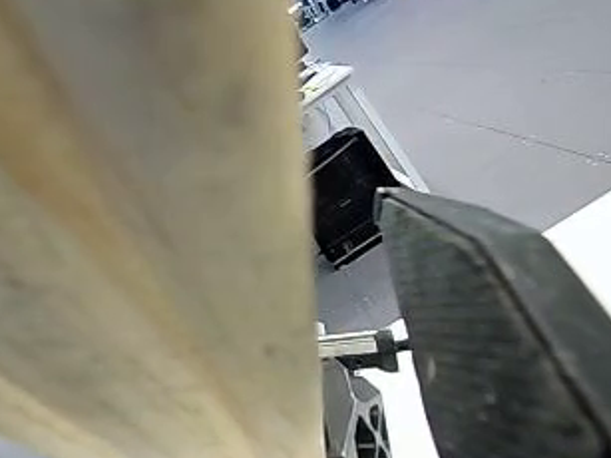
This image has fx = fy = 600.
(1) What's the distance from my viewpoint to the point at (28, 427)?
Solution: It's 7 centimeters away.
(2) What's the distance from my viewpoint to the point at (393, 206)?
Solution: It's 9 centimeters away.
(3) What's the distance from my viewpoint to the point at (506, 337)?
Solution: It's 7 centimeters away.
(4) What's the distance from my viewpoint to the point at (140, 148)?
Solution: It's 4 centimeters away.
